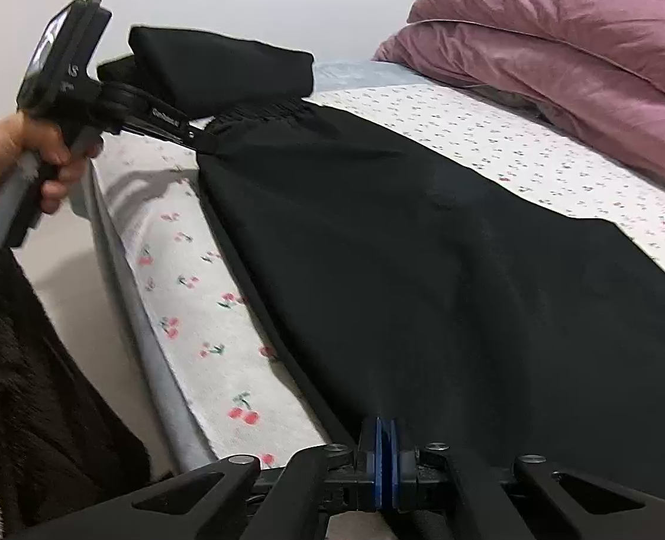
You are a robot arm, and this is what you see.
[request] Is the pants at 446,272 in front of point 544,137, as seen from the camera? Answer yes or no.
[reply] yes
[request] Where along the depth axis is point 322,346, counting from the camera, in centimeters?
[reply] 20.5 cm
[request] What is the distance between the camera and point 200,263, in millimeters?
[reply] 275 mm
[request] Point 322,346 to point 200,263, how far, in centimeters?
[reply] 11.3 cm
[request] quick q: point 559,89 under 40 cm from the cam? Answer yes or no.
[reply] no
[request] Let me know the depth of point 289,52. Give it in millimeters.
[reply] 670 mm
